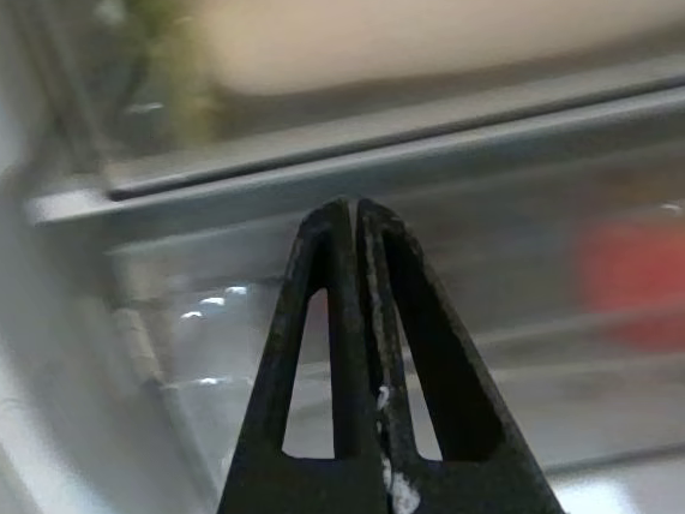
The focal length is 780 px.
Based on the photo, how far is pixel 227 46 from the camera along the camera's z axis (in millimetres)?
205

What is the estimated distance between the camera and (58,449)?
0.847 feet

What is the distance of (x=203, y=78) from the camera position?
210 mm

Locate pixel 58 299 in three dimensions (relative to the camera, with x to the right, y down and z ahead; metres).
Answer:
(-0.087, 0.013, 0.237)

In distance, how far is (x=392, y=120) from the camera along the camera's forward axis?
222mm

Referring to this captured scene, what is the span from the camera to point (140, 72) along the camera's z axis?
0.208m

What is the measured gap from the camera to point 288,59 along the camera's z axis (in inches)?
8.23

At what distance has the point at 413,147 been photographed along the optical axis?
0.228m

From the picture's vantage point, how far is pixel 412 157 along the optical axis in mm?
230

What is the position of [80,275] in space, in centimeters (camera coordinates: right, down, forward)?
(-8.0, 0.6, 23.7)

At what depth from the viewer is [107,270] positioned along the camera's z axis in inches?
9.50

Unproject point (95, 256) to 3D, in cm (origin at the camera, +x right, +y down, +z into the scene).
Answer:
(-7.6, 0.0, 23.8)
